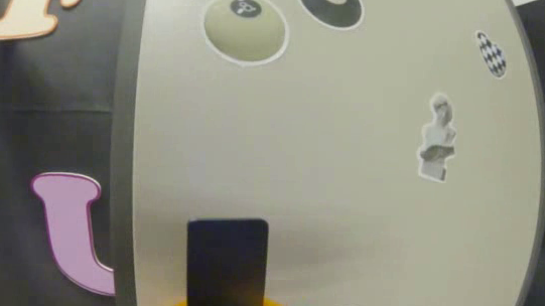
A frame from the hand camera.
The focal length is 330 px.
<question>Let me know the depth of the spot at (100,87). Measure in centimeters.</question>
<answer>Around 58.6 cm.</answer>
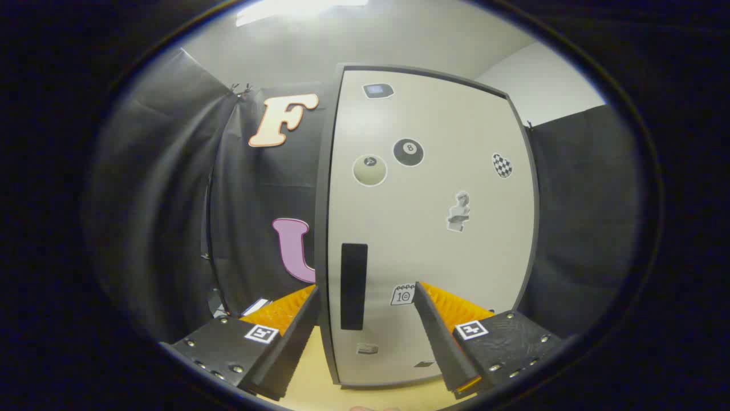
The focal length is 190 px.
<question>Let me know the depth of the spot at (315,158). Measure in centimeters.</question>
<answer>Around 68.8 cm.</answer>
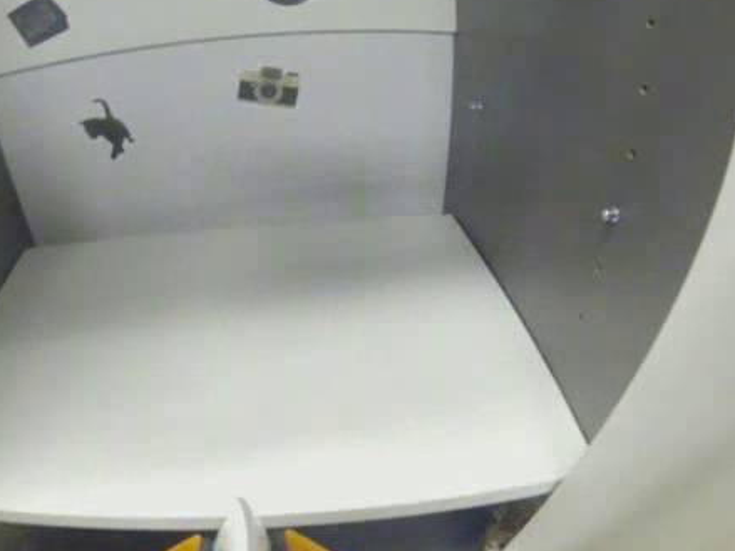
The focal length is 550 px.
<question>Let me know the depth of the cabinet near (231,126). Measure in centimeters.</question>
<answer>Around 37.0 cm.</answer>
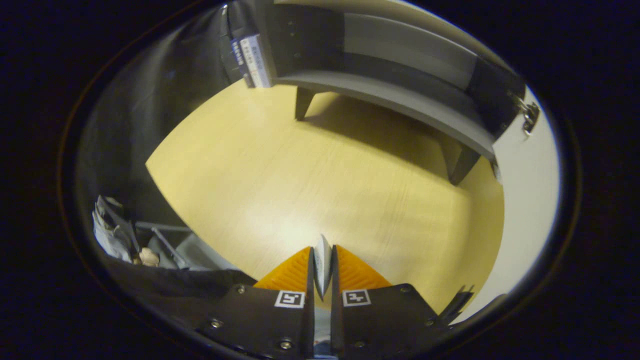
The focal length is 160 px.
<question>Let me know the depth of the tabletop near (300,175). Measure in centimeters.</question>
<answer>Around 26.1 cm.</answer>
